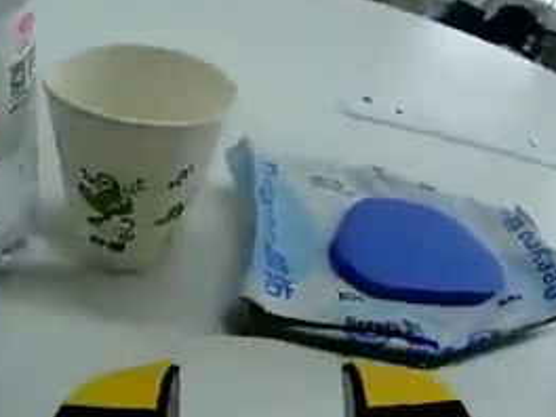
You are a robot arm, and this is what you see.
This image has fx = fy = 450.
The paper cup sits 193mm from the camera.
A ruler laid along the paper cup would read about 86mm.
